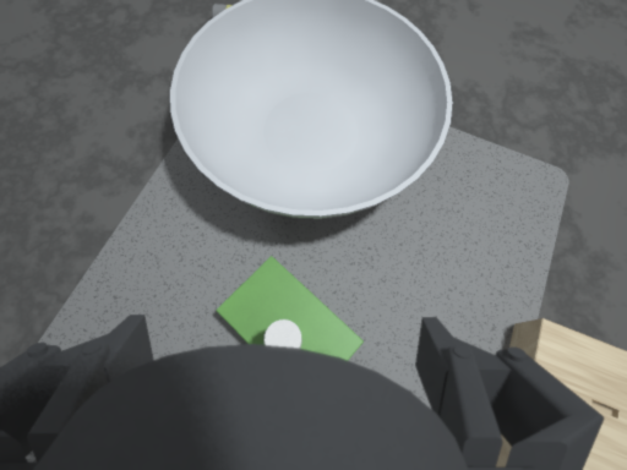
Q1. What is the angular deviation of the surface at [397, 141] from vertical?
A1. 50°.

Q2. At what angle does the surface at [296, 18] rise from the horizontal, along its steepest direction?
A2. 62°.

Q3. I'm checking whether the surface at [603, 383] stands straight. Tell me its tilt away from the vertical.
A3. 90°.

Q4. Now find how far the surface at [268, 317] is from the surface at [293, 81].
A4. 17.7 centimetres.

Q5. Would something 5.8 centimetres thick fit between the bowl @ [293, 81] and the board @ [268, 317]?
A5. No.

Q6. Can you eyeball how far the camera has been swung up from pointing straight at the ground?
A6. 20°.

